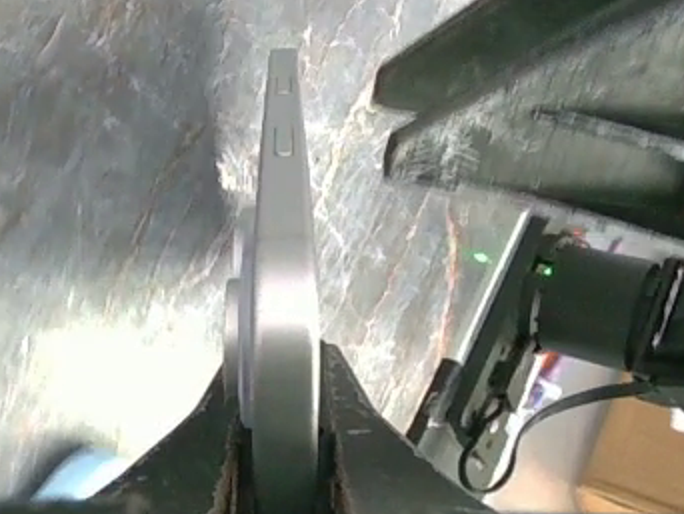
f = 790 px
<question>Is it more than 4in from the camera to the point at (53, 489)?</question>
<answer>Yep</answer>
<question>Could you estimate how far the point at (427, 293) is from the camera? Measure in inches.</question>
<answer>I'd estimate 14.1in.</answer>
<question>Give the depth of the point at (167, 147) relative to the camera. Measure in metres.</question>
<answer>It's 0.205m away.</answer>
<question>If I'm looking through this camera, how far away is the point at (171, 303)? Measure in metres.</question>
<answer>It's roughly 0.218m from the lens.</answer>
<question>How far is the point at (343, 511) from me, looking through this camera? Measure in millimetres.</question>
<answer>Estimated at 75mm.</answer>
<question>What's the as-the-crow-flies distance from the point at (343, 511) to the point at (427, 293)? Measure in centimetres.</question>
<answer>Roughly 28.6cm in a straight line.</answer>
